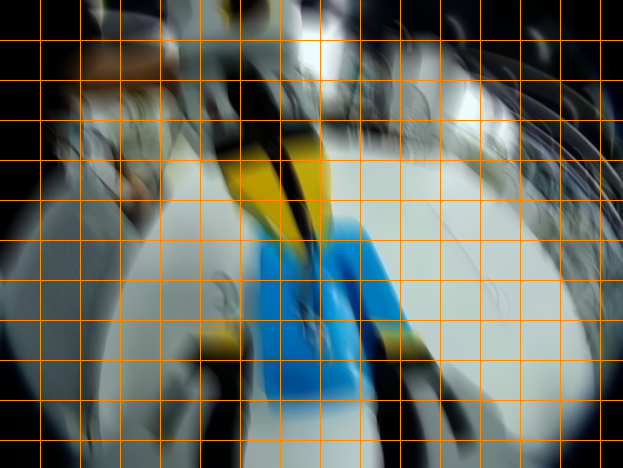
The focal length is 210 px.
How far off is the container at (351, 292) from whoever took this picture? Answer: 230 mm
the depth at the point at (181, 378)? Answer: 51 mm
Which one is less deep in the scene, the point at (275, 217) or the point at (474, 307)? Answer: the point at (275, 217)
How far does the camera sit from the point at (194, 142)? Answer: 81 mm
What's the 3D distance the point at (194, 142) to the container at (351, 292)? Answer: 212 mm
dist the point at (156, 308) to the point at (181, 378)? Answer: 182 mm
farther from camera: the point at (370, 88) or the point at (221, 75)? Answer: the point at (370, 88)
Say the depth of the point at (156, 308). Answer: 174 mm
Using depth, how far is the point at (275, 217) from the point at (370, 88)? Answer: 2064 mm
